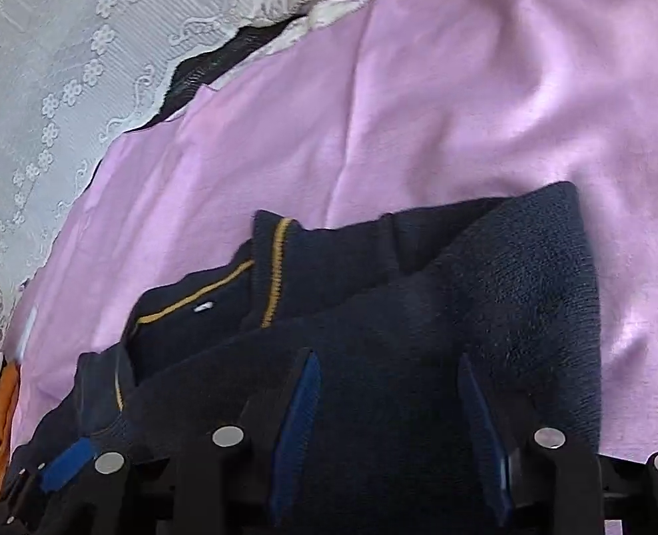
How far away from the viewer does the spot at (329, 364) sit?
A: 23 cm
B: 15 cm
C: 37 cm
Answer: B: 15 cm
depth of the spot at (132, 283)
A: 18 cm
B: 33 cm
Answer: B: 33 cm
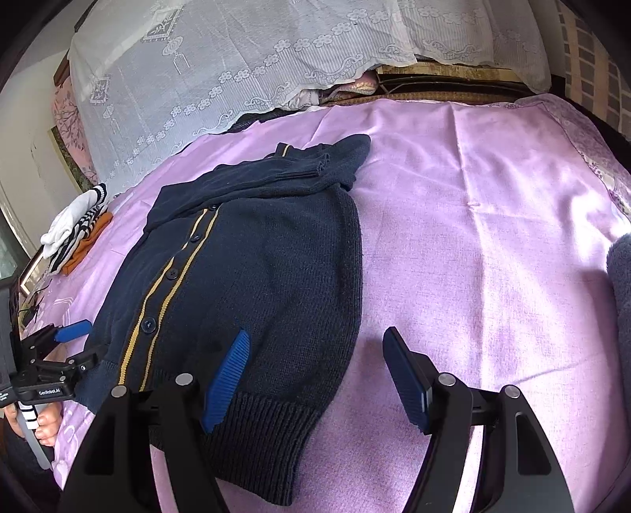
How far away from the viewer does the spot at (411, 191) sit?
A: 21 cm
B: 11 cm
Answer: A: 21 cm
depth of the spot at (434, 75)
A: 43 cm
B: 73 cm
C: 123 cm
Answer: A: 43 cm
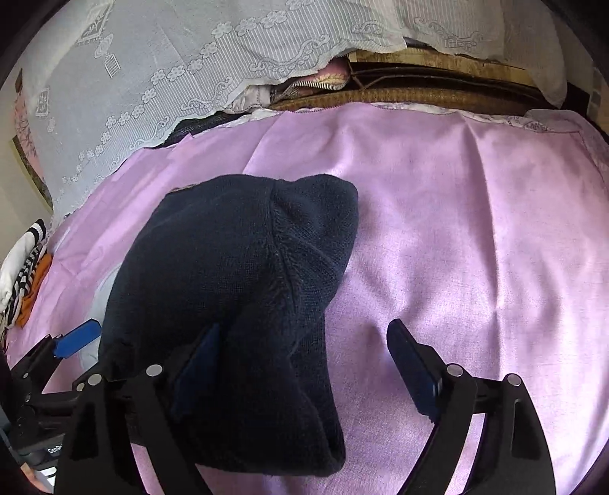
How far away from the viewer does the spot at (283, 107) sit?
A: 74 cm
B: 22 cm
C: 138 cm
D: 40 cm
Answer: D: 40 cm
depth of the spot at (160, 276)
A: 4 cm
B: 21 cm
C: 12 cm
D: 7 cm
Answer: C: 12 cm
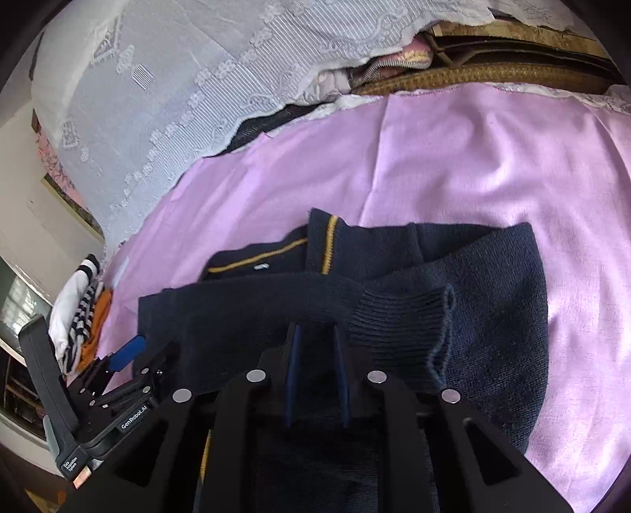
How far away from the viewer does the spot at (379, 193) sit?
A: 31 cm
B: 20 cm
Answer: B: 20 cm
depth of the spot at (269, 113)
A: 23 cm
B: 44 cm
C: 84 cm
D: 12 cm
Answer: B: 44 cm
